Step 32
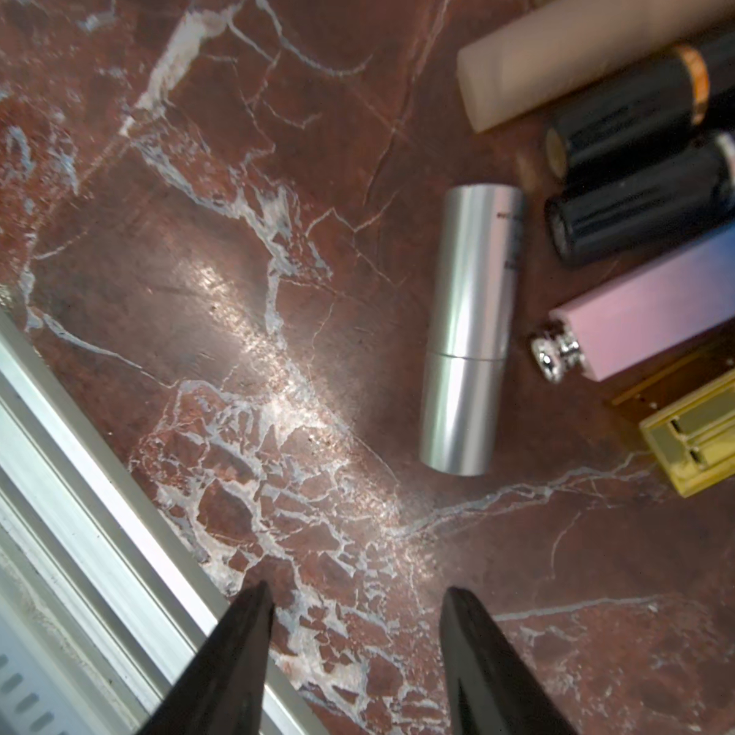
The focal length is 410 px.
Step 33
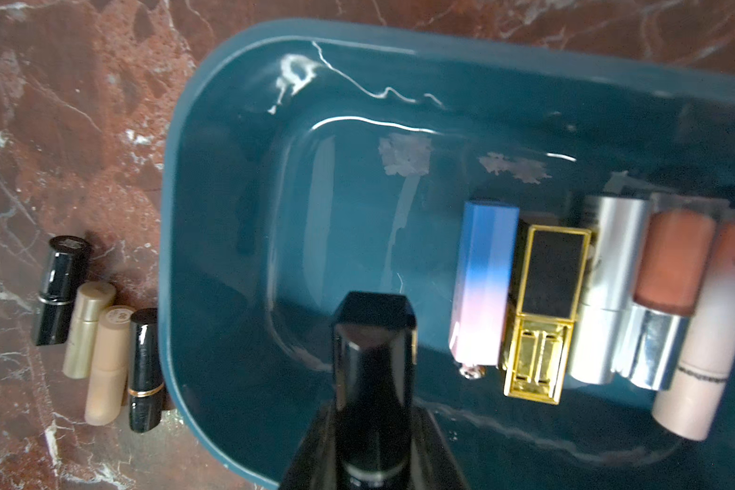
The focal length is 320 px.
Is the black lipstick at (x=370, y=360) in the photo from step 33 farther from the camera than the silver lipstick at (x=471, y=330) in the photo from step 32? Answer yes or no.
no

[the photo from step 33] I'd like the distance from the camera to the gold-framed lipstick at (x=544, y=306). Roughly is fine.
around 0.14 m

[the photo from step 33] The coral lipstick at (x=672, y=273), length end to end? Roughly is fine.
around 0.07 m

